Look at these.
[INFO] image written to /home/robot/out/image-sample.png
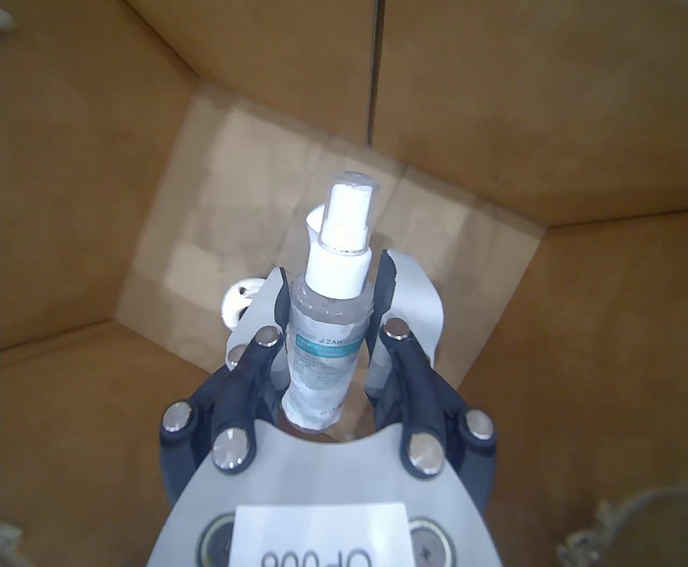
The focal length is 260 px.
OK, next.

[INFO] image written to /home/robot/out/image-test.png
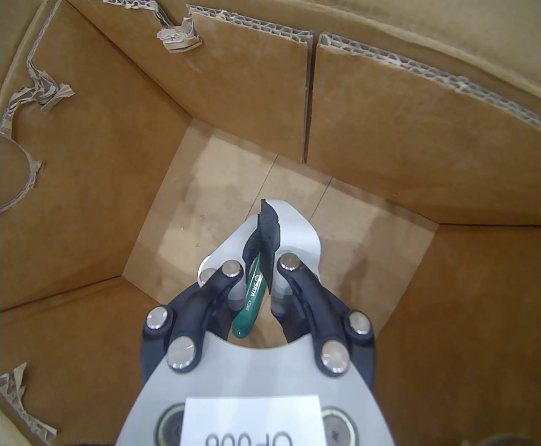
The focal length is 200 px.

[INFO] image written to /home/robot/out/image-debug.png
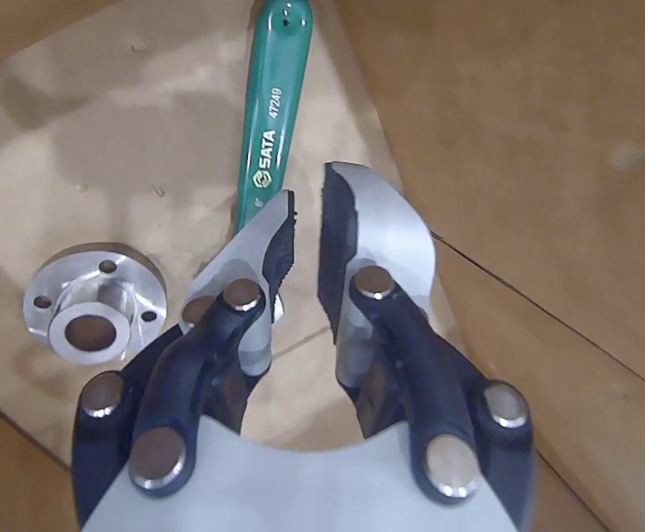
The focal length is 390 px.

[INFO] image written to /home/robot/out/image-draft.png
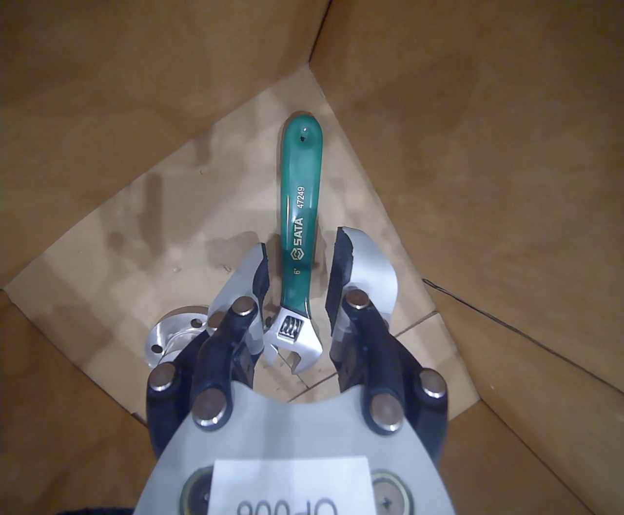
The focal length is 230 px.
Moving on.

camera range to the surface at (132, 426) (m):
0.15
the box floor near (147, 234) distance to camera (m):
0.13
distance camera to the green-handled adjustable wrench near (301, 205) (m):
0.13
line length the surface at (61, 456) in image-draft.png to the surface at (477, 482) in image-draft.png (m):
0.27
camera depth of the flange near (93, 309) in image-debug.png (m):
0.18
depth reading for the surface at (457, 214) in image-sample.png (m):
0.19
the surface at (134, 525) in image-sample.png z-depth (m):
0.10
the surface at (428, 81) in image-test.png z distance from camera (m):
0.06
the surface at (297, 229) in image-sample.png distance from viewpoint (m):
0.20
